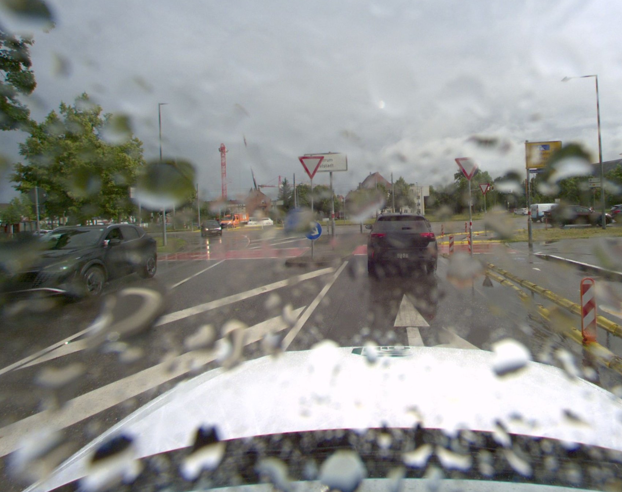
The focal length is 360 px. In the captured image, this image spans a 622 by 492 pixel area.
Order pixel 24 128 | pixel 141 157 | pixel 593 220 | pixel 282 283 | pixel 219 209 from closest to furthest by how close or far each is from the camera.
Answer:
pixel 282 283 → pixel 24 128 → pixel 593 220 → pixel 141 157 → pixel 219 209

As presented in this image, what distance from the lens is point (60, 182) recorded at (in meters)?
28.4

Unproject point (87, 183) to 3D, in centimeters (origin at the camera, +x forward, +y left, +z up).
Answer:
(2935, 1587, 471)

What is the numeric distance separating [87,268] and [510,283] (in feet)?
29.5

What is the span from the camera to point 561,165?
1310cm

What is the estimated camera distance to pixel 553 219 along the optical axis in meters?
23.8

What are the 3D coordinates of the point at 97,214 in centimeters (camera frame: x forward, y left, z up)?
(3417, 1761, 289)

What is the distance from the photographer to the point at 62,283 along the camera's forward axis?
8.62 m

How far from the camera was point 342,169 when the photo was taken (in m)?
15.2

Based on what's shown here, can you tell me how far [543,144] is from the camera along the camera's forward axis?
1315 centimetres

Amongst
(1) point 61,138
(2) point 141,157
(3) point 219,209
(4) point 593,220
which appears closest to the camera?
(4) point 593,220

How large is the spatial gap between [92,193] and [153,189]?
22.5 feet

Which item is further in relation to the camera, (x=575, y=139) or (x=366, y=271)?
(x=575, y=139)

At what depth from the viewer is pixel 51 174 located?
33.3 metres

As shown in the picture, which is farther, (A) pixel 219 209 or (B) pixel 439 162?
(A) pixel 219 209

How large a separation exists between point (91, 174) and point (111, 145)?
708cm

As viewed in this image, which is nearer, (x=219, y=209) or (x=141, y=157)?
(x=141, y=157)

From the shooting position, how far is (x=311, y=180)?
11.4 meters

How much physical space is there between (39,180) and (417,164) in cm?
3378

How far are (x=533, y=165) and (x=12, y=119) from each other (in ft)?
69.4

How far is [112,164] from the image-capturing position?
30.1m

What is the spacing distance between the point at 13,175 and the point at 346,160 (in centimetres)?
3004

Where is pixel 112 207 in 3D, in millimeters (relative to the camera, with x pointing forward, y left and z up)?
(29282, 14132, 2924)
